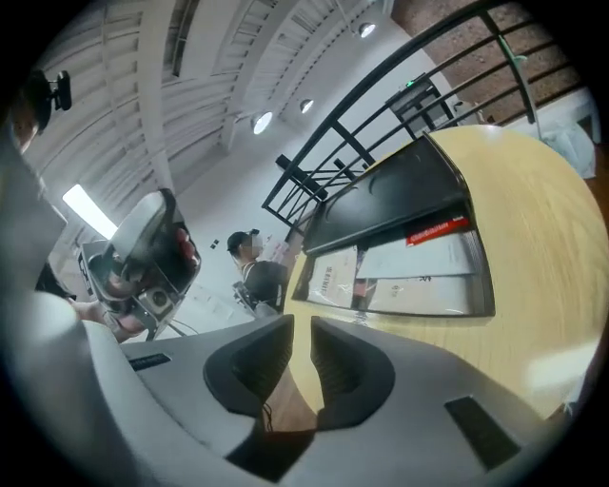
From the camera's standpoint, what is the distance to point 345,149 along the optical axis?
5.80 metres

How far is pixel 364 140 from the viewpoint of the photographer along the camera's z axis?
17.388 feet

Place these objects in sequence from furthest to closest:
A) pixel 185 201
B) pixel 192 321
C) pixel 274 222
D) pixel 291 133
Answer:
pixel 291 133, pixel 274 222, pixel 185 201, pixel 192 321

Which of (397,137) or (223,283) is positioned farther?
(397,137)

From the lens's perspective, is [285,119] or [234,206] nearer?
[234,206]

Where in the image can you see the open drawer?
(400,271)

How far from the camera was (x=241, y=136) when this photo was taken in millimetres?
4561

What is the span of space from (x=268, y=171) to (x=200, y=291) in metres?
4.50

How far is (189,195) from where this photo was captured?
3.27 metres

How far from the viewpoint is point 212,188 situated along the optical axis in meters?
3.68

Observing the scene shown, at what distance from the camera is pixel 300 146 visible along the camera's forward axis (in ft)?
20.75

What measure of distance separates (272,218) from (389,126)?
256.01 inches

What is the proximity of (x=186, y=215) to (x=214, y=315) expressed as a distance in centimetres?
263.8

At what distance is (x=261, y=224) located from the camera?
14.249 feet

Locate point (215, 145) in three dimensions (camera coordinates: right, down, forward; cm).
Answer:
(-288.7, -340.8, 380.4)

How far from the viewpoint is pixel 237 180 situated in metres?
4.17

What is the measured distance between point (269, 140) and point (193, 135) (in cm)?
349.7

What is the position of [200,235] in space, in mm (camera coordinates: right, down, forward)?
(-2650, -294, 3306)
